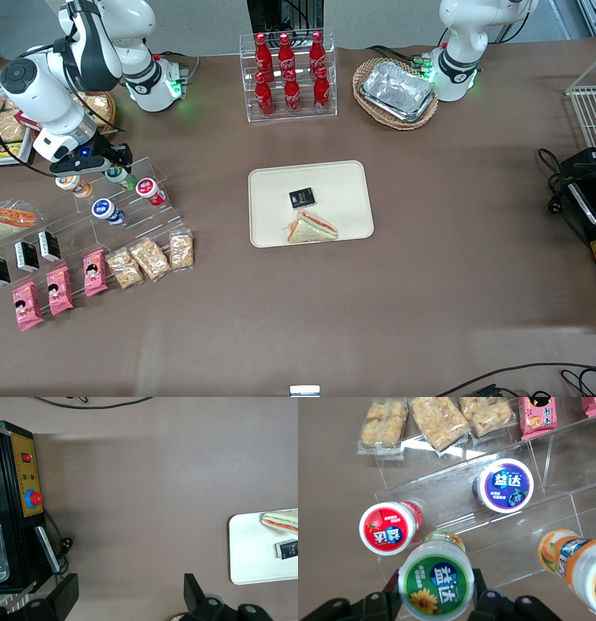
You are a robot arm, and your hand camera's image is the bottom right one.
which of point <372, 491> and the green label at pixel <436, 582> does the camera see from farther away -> Point <372, 491>
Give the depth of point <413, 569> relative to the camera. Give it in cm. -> 12.8 centimetres
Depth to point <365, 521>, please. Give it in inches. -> 7.5 inches
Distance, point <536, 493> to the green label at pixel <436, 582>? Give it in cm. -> 29.7 centimetres
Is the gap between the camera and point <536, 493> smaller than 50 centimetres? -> Yep
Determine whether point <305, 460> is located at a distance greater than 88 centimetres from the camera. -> Nope
